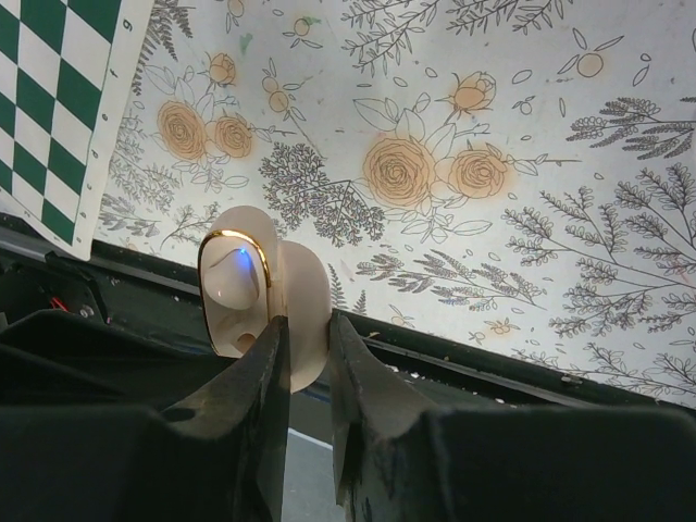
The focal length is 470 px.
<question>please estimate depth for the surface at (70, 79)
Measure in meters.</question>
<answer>Somewhere near 0.313 meters.</answer>
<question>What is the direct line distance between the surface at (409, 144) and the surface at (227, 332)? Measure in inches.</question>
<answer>Estimated: 5.7 inches.</answer>
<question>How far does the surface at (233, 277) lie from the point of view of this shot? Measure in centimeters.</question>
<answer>Its depth is about 14.1 centimeters.</answer>
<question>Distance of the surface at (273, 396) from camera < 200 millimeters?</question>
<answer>Yes.</answer>
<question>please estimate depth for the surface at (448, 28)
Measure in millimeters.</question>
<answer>Its depth is about 211 millimeters.</answer>
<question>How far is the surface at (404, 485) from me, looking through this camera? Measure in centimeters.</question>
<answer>Close to 4.3 centimeters.</answer>
